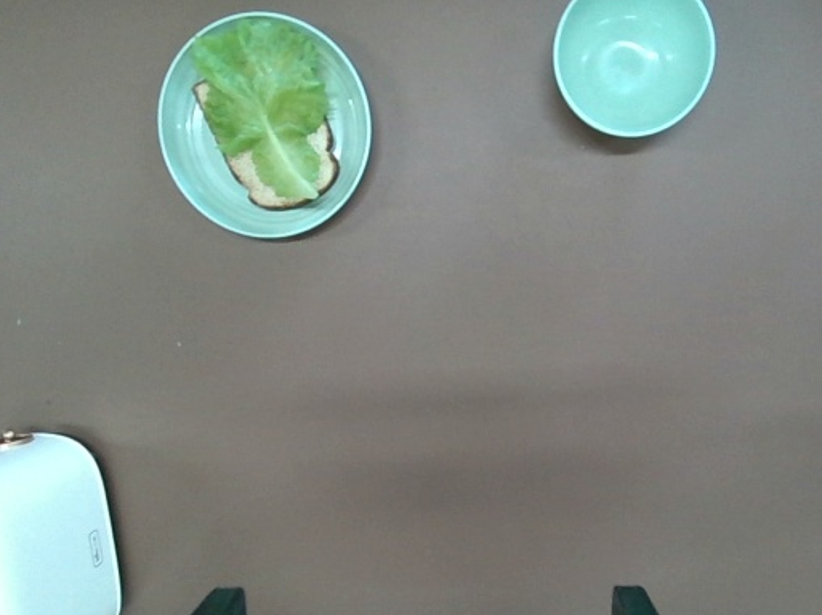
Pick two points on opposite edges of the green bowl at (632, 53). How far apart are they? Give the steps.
Real span: about 13.6 cm
Edge pixels: (553, 56), (715, 56)
Apparent span = 715 - 553 = 162 px
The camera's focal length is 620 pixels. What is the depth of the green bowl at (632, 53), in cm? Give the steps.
Depth = focal length * real span / apparent span = 620 * 13.6 / 162 = 52.0 cm
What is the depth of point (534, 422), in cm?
63.2
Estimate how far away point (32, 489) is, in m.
0.554
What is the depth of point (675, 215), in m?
0.591
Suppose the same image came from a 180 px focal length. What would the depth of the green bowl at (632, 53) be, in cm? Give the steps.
Depth = focal length * real span / apparent span = 180 * 13.6 / 162 = 15.1 cm
